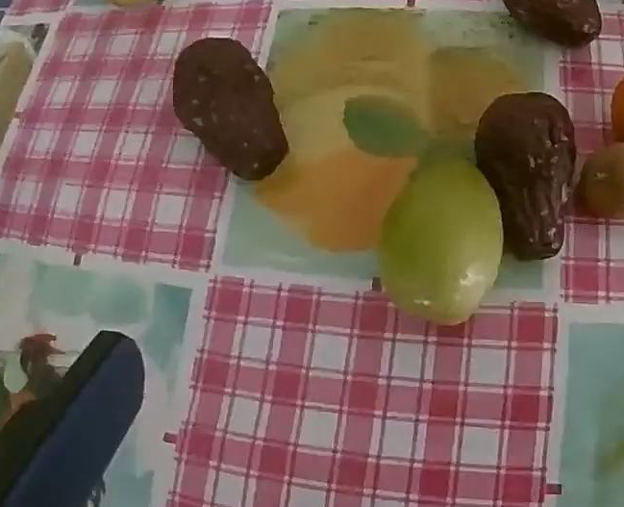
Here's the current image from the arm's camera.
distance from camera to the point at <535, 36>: 214 millimetres
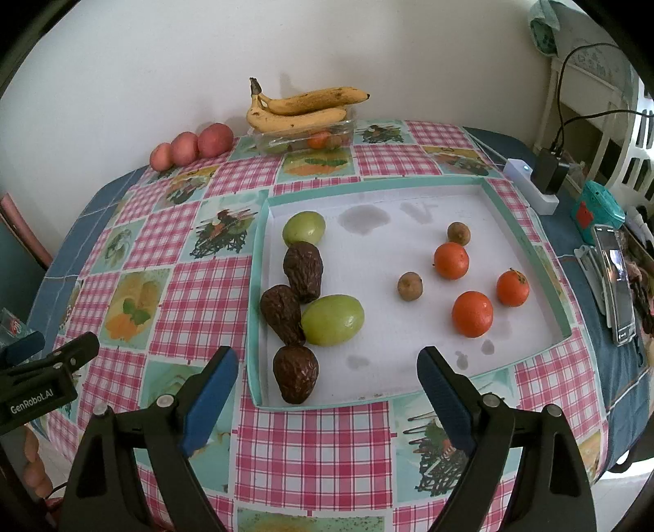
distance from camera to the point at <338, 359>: 202 millimetres
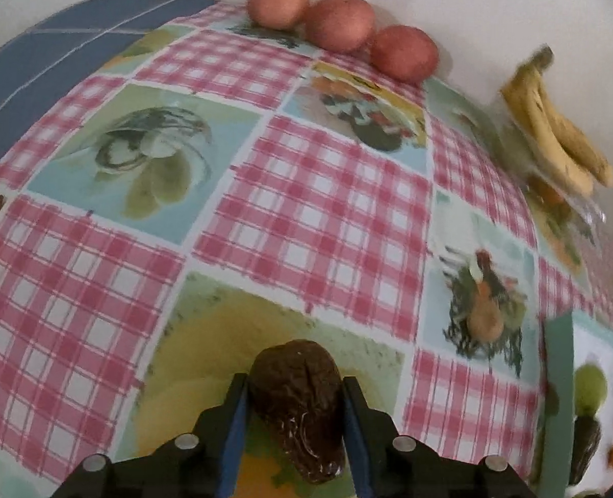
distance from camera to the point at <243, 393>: 98 millimetres
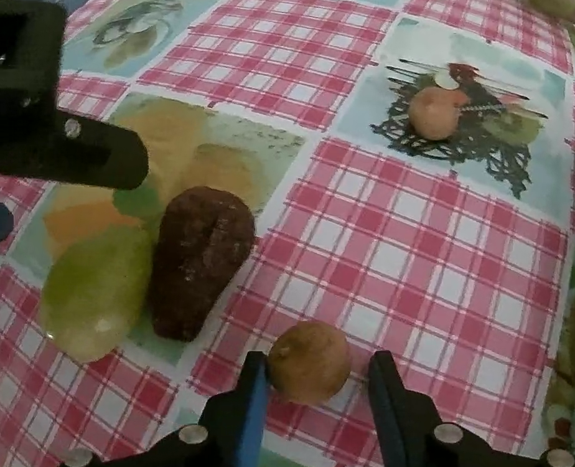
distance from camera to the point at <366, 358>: 126 millimetres
